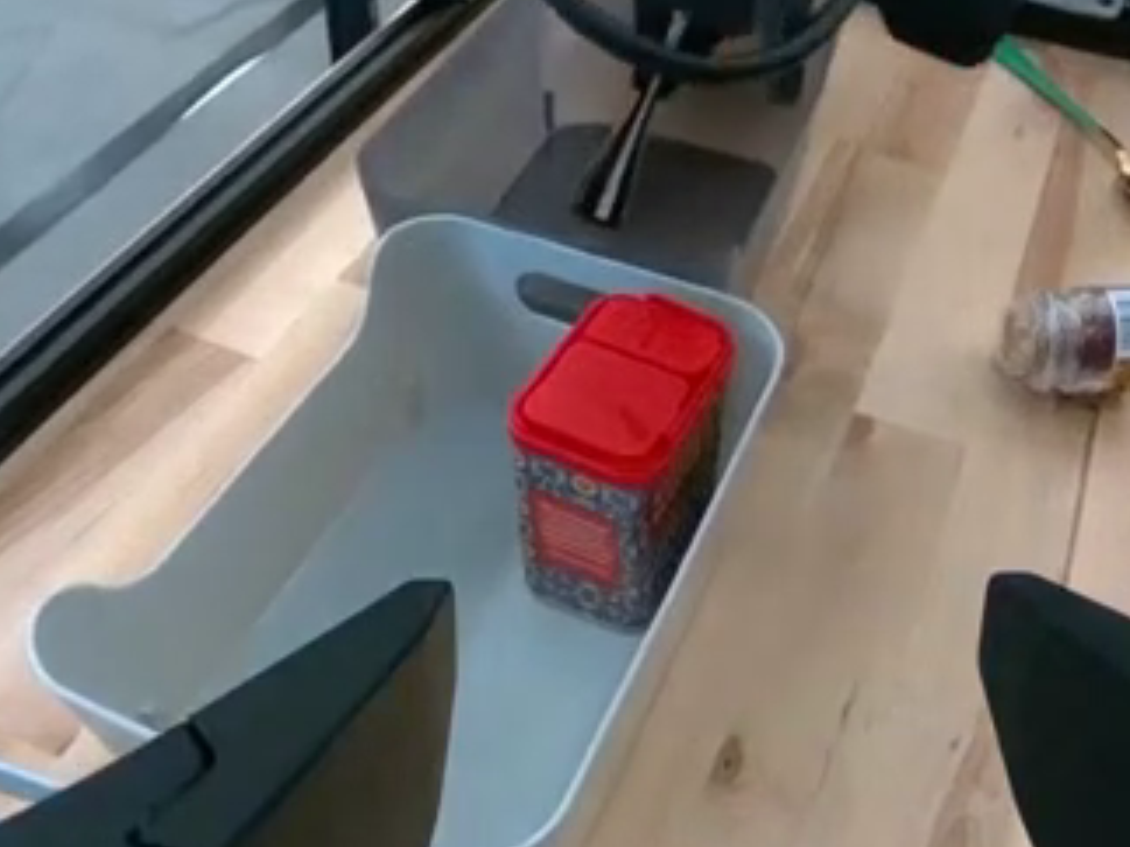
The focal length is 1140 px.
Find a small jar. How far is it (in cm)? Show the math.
Location: (1089, 337)
Endpoints: (1091, 288), (1091, 393)
Apparent size = 393 - 288 = 105 px
Real size: about 4.0 cm
Depth = focal length * real size / apparent size = 1140 * 4.0 / 105 = 43.4 cm
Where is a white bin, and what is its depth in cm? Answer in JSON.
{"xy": [369, 502], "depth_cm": 39.4}
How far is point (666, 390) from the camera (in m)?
0.318
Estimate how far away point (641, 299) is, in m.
0.343
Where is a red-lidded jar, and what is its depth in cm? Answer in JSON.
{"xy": [617, 411], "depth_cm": 31.3}
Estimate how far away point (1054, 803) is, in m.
0.093
